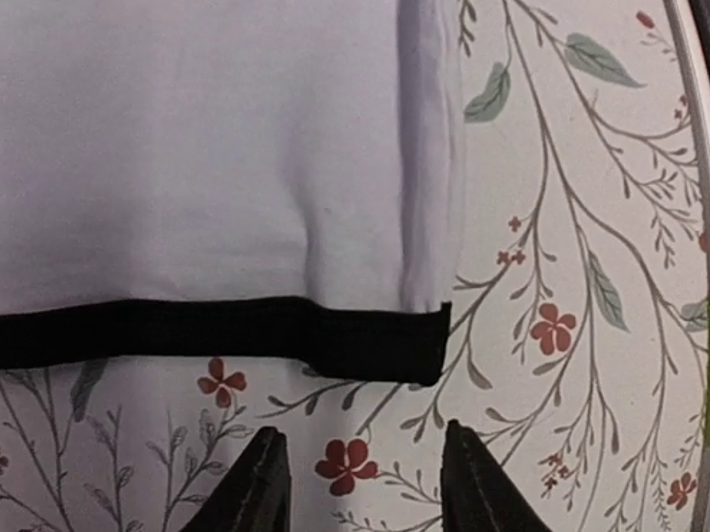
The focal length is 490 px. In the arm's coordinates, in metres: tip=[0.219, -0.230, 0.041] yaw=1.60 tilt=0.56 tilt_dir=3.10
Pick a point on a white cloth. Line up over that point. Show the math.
White cloth: at (198, 96)
Where the gripper would land: (359, 391)
Gap right in the image ≈ -0.046 m
Gap up in the image ≈ 0.085 m
Image right, in the arm's axes = (cos(yaw), sin(yaw)) = (cos(1.60), sin(1.60)) = (-0.029, 1.000)
Image up, in the arm's axes = (-sin(yaw), cos(yaw)) = (-1.000, -0.029)
Move = gap right × image right + gap up × image up = -0.046 × (-0.029, 1.000) + 0.085 × (-1.000, -0.029) = (-0.084, -0.048) m
Target = tip + move = (0.219, -0.230) + (-0.084, -0.048) = (0.135, -0.278) m
Distance to move = √((-0.084)² + (-0.048)²) = 0.097 m
Lined up to begin with (within 0.02 m)? 0.097 ≥ 0.02, so no
